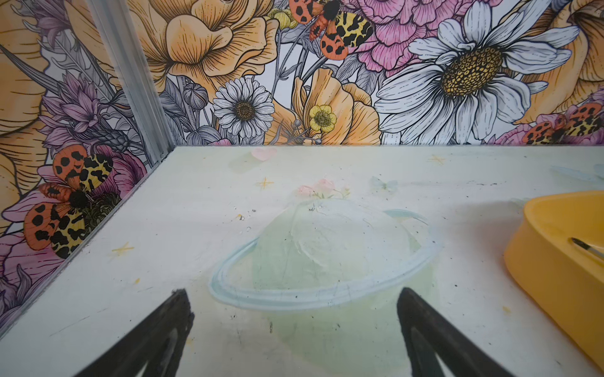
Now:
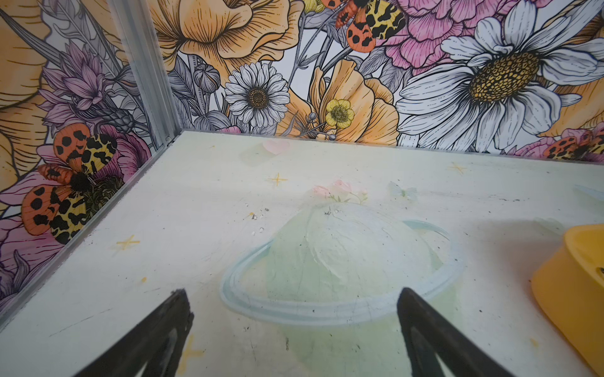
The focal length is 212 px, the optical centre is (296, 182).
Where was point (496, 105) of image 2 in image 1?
[469, 98]
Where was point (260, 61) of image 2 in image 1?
[244, 76]
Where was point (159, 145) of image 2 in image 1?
[154, 162]
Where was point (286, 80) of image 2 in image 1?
[269, 91]
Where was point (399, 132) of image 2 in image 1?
[381, 131]
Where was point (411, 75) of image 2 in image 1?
[385, 77]
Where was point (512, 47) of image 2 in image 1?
[475, 44]
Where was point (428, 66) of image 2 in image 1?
[399, 67]
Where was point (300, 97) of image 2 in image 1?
[284, 106]
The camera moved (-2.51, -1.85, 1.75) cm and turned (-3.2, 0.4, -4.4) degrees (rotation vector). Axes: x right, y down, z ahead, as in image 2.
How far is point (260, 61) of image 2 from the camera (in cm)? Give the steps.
Match in image 1: (244, 76)
Lens distortion: small, but non-square pixels can throw off triangulation
Depth by eye ≈ 40.2 cm
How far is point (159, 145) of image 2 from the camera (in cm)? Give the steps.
Match in image 1: (154, 162)
Lens distortion: small
With the camera's turn undone = (154, 162) rotated by (3.2, -0.4, 4.4) degrees = (153, 139)
Disparity in x = 153 - 159 = -6 px, too small to triangulate
Depth by eye ≈ 46.6 cm
